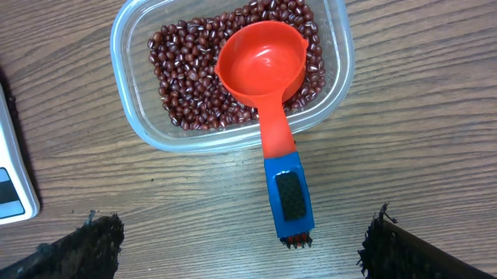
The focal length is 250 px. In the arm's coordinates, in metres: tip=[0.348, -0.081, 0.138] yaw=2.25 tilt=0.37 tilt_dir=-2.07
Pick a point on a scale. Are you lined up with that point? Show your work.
Scale: pixel (19, 204)
Going straight down, the gripper lands at: (260, 189)
Gap right in the picture ≈ -0.271 m
Gap up in the picture ≈ -0.052 m
Picture right, in the arm's axes = (cos(yaw), sin(yaw)) = (cos(2.25), sin(2.25)) = (-0.628, 0.778)
Picture up, in the arm's axes = (-sin(yaw), cos(yaw)) = (-0.778, -0.628)
Move = gap right × picture right + gap up × picture up = -0.271 × (-0.628, 0.778) + (-0.052) × (-0.778, -0.628) = (0.211, -0.178) m
Target = tip + move = (0.348, -0.081) + (0.211, -0.178) = (0.559, -0.259) m
Distance to move = √(0.211² + (-0.178)²) = 0.276 m
Lined up (within 0.02 m)? 0.276 ≥ 0.02, so no
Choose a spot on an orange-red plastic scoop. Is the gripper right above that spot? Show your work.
Orange-red plastic scoop: pixel (259, 69)
Going straight down, the gripper lands at: (260, 189)
Gap right in the picture ≈ -0.007 m
Gap up in the picture ≈ 0.080 m
Picture right, in the arm's axes = (cos(yaw), sin(yaw)) = (cos(2.25), sin(2.25)) = (-0.628, 0.778)
Picture up, in the arm's axes = (-sin(yaw), cos(yaw)) = (-0.778, -0.628)
Move = gap right × picture right + gap up × picture up = -0.007 × (-0.628, 0.778) + 0.080 × (-0.778, -0.628) = (-0.058, -0.056) m
Target = tip + move = (0.348, -0.081) + (-0.058, -0.056) = (0.290, -0.137) m
Distance to move = √((-0.058)² + (-0.056)²) = 0.081 m
Lined up (within 0.02 m)? 0.081 ≥ 0.02, so no
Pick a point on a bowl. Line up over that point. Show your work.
Bowl: pixel (144, 15)
Going straight down, the gripper lands at: (260, 189)
Gap right in the picture ≈ -0.087 m
Gap up in the picture ≈ 0.115 m
Picture right, in the arm's axes = (cos(yaw), sin(yaw)) = (cos(2.25), sin(2.25)) = (-0.628, 0.778)
Picture up, in the arm's axes = (-sin(yaw), cos(yaw)) = (-0.778, -0.628)
Move = gap right × picture right + gap up × picture up = -0.087 × (-0.628, 0.778) + 0.115 × (-0.778, -0.628) = (-0.035, -0.140) m
Target = tip + move = (0.348, -0.081) + (-0.035, -0.140) = (0.313, -0.221) m
Distance to move = √((-0.035)² + (-0.140)²) = 0.144 m
Lined up before moving (within 0.02 m)? 0.144 ≥ 0.02, so no
